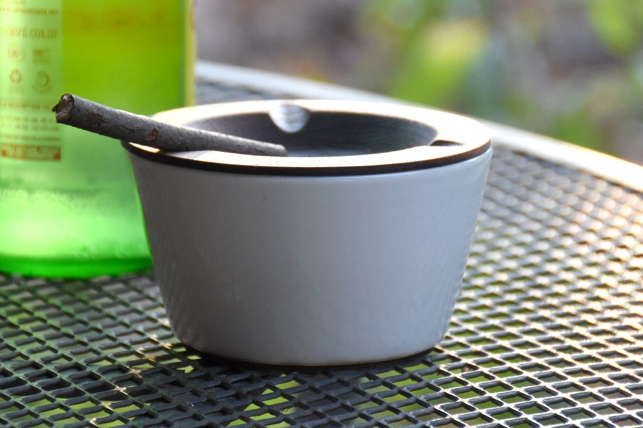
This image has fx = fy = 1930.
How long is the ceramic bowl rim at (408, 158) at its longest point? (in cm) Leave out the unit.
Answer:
10.0
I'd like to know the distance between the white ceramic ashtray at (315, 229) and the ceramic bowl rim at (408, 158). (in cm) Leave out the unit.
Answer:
3.1
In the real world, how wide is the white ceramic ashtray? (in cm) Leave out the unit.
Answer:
9.0
